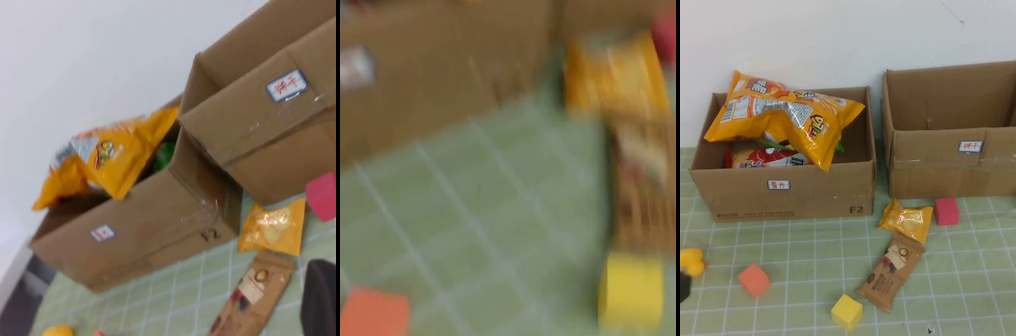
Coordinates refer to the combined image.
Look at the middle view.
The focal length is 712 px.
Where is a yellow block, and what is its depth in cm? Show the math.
Position in the image: (629, 290)
Endpoints: (600, 289), (663, 294)
Apparent span = sqrt((663 - 600)^2 + (294 - 289)^2) = 63 px
Actual span: about 4.0 cm
Depth = focal length * actual span / apparent span = 712 * 4.0 / 63 = 45.2 cm
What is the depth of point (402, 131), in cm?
53.3
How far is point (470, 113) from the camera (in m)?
0.561
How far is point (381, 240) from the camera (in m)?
0.504
